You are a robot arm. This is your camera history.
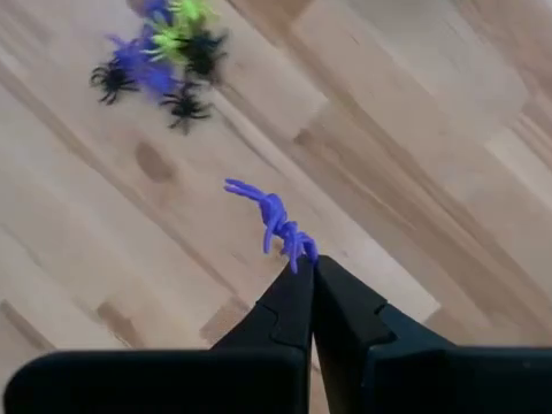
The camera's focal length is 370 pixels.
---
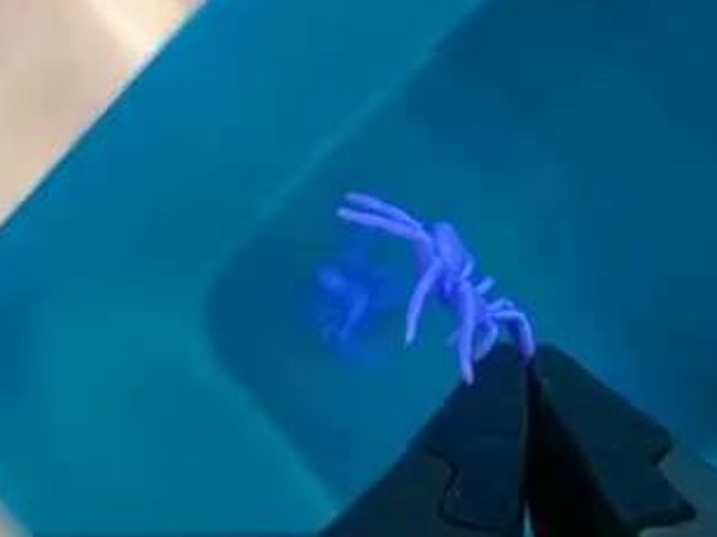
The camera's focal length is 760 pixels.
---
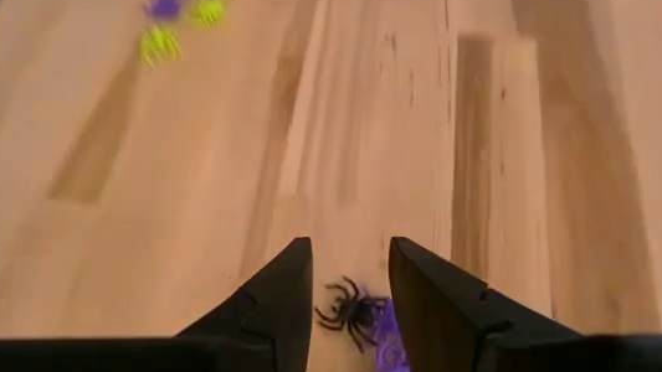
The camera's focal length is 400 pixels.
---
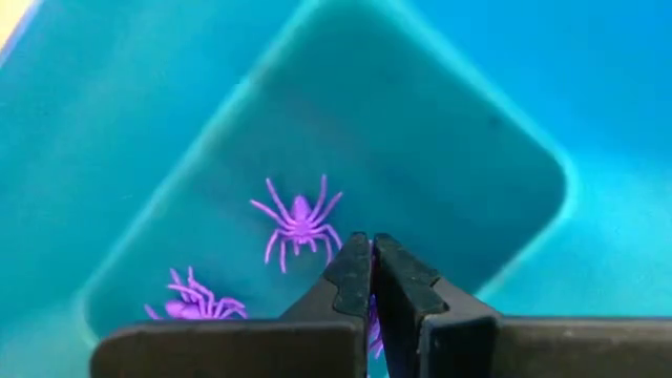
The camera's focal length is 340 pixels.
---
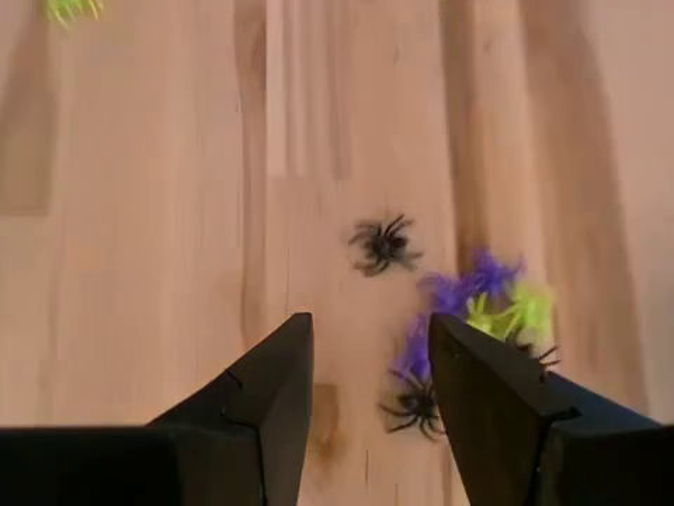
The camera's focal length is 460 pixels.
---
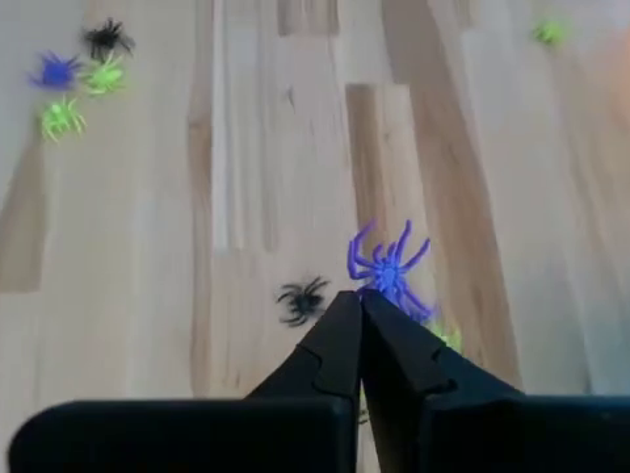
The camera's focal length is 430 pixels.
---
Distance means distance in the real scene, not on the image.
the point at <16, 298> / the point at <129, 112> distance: 12.8 cm
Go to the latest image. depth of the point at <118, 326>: 23.7 cm
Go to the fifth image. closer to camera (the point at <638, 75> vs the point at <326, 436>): the point at <326, 436>
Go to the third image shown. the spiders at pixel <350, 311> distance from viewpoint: 18.3 cm
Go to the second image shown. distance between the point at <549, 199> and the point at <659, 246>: 2.6 cm
